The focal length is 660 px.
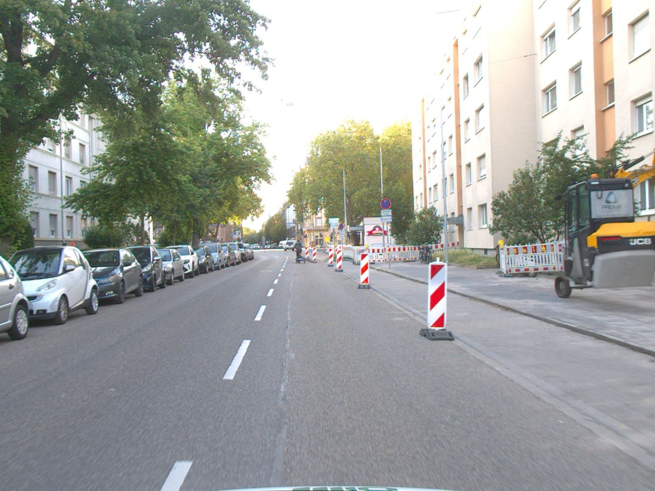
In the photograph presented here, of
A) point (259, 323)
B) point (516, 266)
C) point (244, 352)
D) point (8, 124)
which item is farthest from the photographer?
point (516, 266)

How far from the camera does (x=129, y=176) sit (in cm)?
3796

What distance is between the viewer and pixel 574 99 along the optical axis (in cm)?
3109

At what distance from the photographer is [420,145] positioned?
6911 cm

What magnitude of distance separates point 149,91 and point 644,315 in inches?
768

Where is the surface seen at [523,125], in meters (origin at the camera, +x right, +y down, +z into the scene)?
(10.89, -6.38, 36.94)

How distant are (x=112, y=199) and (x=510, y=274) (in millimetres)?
25333

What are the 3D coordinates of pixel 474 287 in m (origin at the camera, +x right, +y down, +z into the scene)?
(4.51, 1.21, 20.44)

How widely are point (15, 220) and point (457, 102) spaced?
34105mm

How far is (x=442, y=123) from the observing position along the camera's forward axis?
5458 cm

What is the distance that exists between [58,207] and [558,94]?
35.9m

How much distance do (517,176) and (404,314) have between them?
775 inches

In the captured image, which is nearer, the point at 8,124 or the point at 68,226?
the point at 8,124

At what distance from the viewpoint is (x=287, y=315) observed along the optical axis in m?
14.6

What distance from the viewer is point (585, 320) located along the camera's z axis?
38.3 ft

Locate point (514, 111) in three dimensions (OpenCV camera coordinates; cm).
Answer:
(1040, -707, 3694)

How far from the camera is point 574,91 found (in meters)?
31.6

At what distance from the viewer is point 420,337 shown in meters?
11.0

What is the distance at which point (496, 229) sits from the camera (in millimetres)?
32920

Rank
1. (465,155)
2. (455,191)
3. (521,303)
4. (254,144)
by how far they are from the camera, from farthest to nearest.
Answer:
(254,144)
(455,191)
(465,155)
(521,303)

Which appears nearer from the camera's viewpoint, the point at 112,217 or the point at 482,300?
the point at 482,300

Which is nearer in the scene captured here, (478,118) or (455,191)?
(478,118)

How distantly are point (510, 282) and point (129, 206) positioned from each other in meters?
24.1
